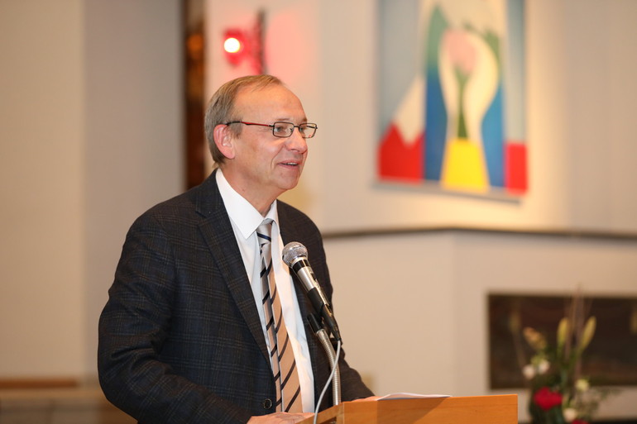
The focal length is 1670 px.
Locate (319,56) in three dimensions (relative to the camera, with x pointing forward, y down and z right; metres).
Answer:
(11.43, -1.07, 0.01)

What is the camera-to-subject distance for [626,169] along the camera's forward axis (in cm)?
1327

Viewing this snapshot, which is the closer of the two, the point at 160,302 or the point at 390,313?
the point at 160,302

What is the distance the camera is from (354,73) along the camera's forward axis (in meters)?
11.5

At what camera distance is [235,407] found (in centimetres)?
423

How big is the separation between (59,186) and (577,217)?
4.23 m

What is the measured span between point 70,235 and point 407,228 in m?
2.50

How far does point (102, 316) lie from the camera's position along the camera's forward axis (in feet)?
14.2

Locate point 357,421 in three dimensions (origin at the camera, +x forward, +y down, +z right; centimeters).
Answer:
(354, 45, 8)

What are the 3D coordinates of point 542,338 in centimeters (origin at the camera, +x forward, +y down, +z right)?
(1006, 76, 135)

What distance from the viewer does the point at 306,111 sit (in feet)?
37.2

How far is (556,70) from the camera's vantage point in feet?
43.6

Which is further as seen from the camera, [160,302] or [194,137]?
[194,137]

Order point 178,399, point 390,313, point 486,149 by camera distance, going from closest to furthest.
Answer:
point 178,399, point 390,313, point 486,149

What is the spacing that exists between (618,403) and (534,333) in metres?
1.04

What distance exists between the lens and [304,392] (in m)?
4.66

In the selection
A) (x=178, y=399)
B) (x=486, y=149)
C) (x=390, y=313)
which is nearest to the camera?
(x=178, y=399)

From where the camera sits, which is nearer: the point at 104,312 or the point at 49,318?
the point at 104,312

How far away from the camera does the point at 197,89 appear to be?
12352 millimetres

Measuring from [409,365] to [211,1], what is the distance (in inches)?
124

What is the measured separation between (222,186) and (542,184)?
26.9 ft

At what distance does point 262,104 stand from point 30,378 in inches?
241

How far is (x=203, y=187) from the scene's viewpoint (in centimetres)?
502
